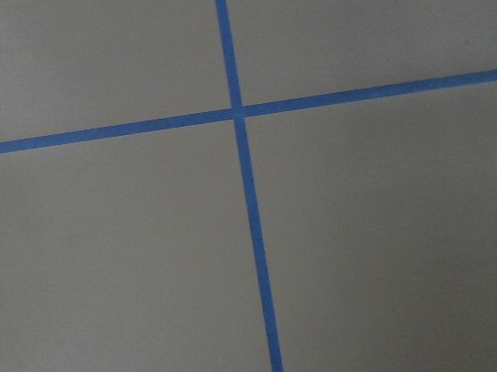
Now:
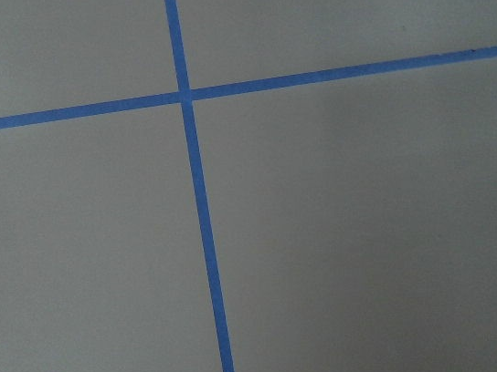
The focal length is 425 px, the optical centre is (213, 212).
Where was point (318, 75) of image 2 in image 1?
[373, 90]
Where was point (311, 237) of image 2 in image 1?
[364, 255]
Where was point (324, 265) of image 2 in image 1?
[377, 284]
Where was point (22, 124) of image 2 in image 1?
[78, 140]
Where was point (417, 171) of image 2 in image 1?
[474, 190]
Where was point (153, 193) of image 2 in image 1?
[205, 209]
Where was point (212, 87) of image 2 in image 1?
[265, 103]
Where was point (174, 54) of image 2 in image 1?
[227, 70]
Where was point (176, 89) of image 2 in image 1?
[229, 106]
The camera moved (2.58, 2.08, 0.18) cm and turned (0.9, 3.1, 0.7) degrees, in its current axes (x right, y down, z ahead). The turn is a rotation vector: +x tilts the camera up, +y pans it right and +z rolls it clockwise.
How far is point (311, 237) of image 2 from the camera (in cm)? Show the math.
Same point in image 1: (364, 255)
Lens distortion: small
Without the rotation = (364, 255) rotated by (-0.9, -3.1, -0.7) degrees = (339, 259)
Parallax in x = 339 - 311 = 28 px
Pixels from centre = 339 - 213 = 126 px
Depth = (focal length * move right - pixels from centre * move ahead) / parallax = (425 * 2.58 - 126 * 0.18) / 28 = (1096.5 - 22.68) / 28 = 1073.82 / 28 = 38.4 cm
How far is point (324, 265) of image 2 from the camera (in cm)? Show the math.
Same point in image 1: (377, 284)
Lens distortion: small
Without the rotation = (377, 284) rotated by (-0.9, -3.1, -0.7) degrees = (352, 288)
Parallax in x = 352 - 324 = 28 px
Pixels from centre = 352 - 213 = 139 px
Depth = (focal length * move right - pixels from centre * move ahead) / parallax = (425 * 2.58 - 139 * 0.18) / 28 = (1096.5 - 25.02) / 28 = 1071.48 / 28 = 38.3 cm
